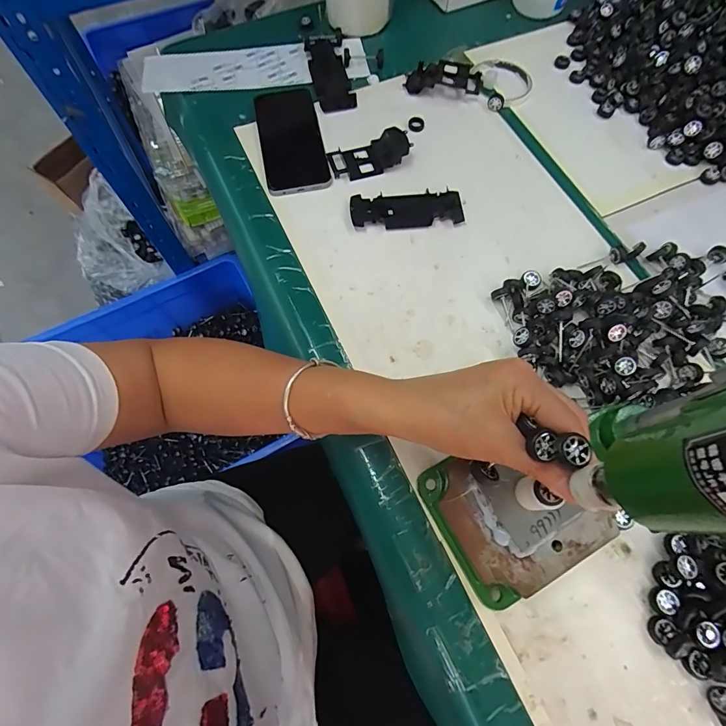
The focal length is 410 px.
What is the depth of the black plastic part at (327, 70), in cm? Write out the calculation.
Endpoints: (324, 37), (339, 111)
True size ≈ 10.0 cm
Size in the image = √((339 − 324)² + (111 − 37)²) = 76 px
Distance from the camera = focal length × true size ÷ size in the image = 410 × 10.0 ÷ 76 = 53.9 cm
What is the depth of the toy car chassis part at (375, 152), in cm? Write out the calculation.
Endpoints: (331, 173), (408, 140)
True size ≈ 9.9 cm
Size in the image = √((408 − 331)² + (173 − 140)²) = 84 px
Distance from the camera = focal length × true size ÷ size in the image = 410 × 9.9 ÷ 84 = 48.3 cm
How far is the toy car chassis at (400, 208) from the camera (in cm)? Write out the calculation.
Endpoints: (349, 213), (462, 208)
True size ≈ 12.8 cm
Size in the image = √((462 − 349)² + (213 − 208)²) = 113 px
Distance from the camera = focal length × true size ÷ size in the image = 410 × 12.8 ÷ 113 = 46.4 cm
